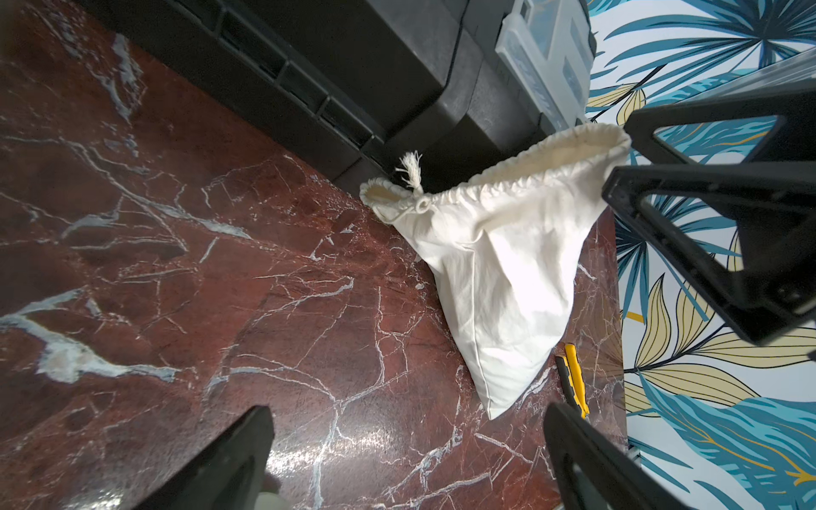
(1) Hey, is the plastic toolbox seen at 364,80 within 10 inches of your fingertips right now? Yes or no?
Solution: yes
(2) Report the distance the soft cloth drawstring sack lies ahead of the fingertips along the gripper's heading. Reply in plain English.
Solution: Roughly 4.3 inches ahead of the tips.
(3) left/right + up/down from the gripper axis to the soft cloth drawstring sack
Reply in plain English.
Solution: Jog 2.3 inches right and 0.5 inches up.
